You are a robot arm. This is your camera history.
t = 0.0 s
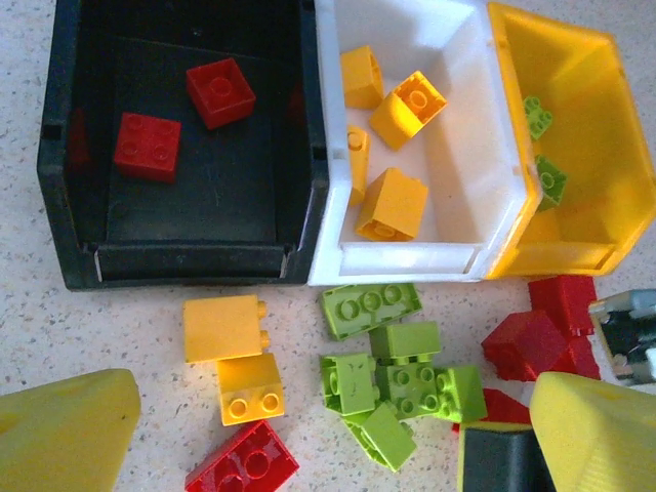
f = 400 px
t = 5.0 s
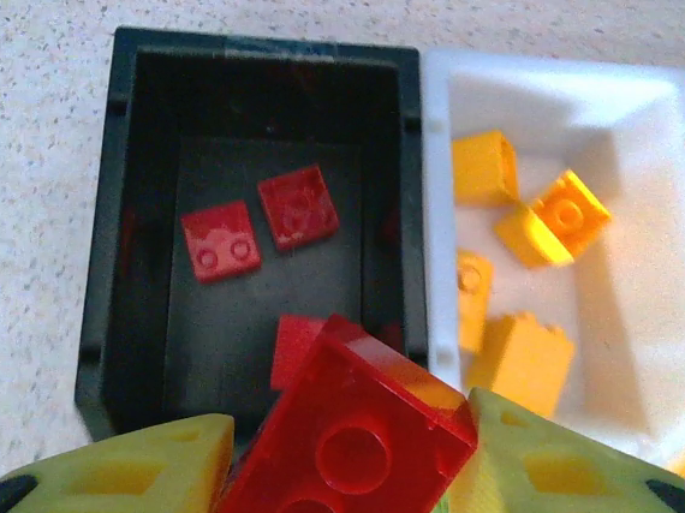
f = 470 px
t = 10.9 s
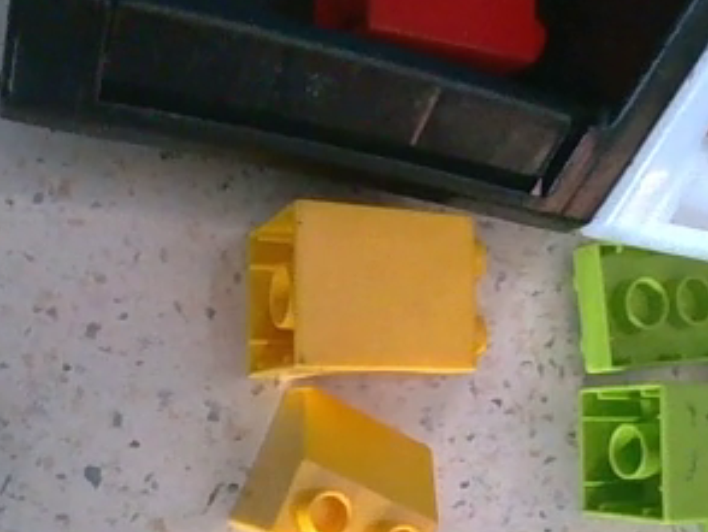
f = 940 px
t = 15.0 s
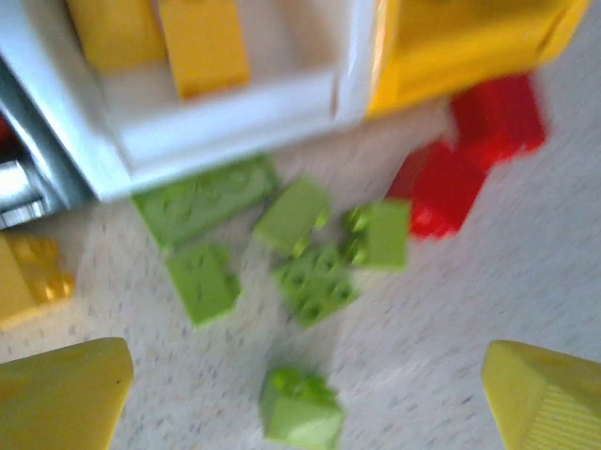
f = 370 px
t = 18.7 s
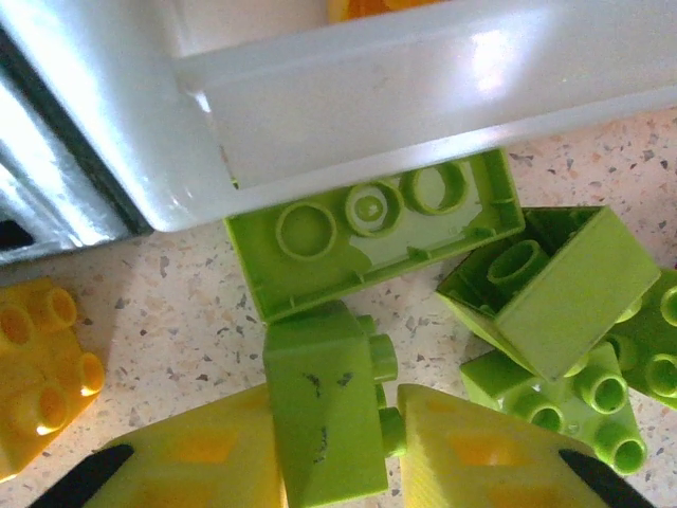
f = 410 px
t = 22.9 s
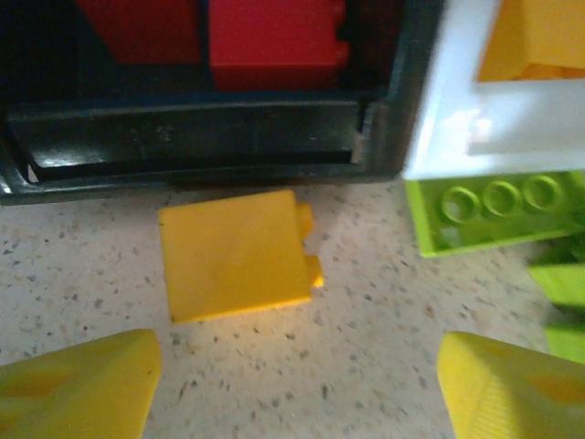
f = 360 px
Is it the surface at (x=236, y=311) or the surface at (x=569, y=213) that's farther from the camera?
The surface at (x=569, y=213)
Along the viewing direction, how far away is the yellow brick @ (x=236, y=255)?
3.8 in
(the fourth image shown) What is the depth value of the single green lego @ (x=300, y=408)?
6.1 in
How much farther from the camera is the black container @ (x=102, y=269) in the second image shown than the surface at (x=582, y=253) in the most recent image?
1.5 in
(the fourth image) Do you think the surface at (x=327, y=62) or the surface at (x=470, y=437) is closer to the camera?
The surface at (x=327, y=62)
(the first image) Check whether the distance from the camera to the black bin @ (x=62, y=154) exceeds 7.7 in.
No
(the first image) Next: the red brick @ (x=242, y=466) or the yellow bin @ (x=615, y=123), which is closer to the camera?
The red brick
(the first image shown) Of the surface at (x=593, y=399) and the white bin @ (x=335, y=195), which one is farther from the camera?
The white bin @ (x=335, y=195)
